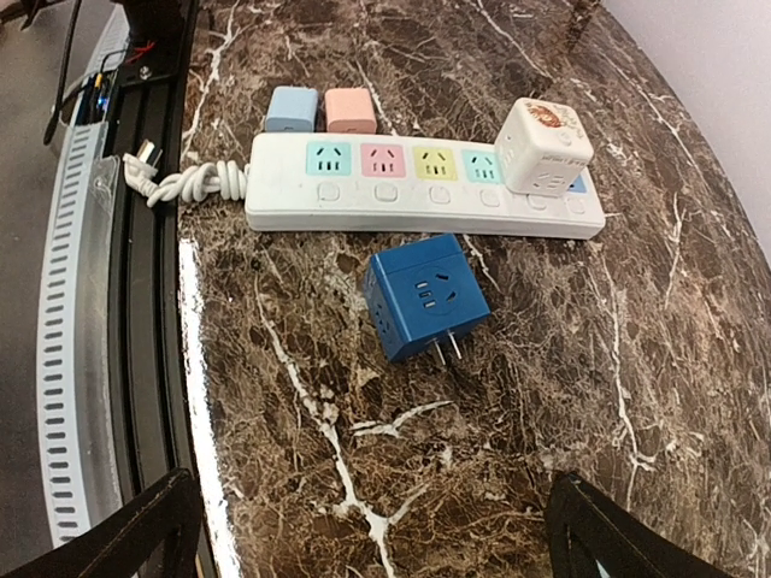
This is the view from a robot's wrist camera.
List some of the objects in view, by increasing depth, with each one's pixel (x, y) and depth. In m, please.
white cube power adapter: [542, 147]; 0.264 m
white power strip: [328, 182]; 0.296 m
pink block: [377, 160]; 0.310 m
light blue block: [292, 108]; 0.324 m
pink block: [348, 110]; 0.330 m

